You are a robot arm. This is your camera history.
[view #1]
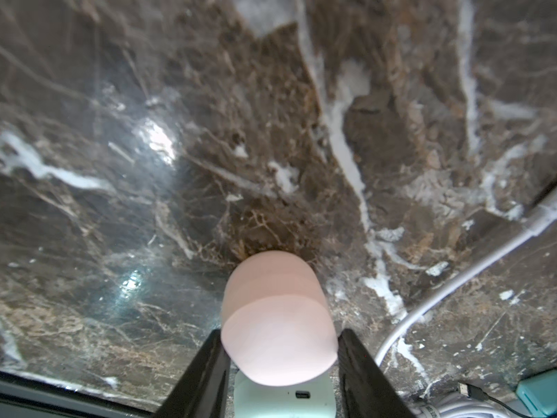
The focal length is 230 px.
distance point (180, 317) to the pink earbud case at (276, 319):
5.6 cm
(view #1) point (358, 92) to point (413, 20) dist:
2.0 cm
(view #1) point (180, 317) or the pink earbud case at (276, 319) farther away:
point (180, 317)
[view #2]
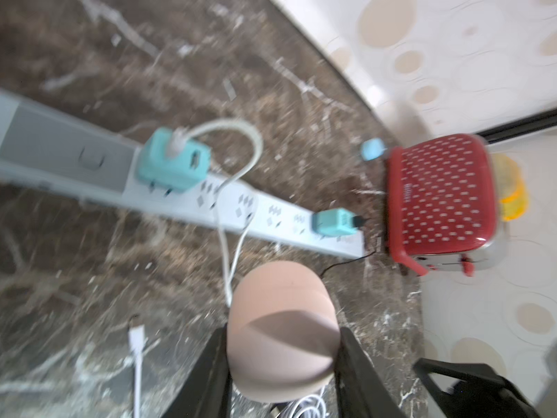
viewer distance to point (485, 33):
44.1 cm
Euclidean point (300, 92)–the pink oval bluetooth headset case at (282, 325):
39.6 cm
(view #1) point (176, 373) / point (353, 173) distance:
14.0 cm
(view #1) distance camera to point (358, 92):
6.9 cm
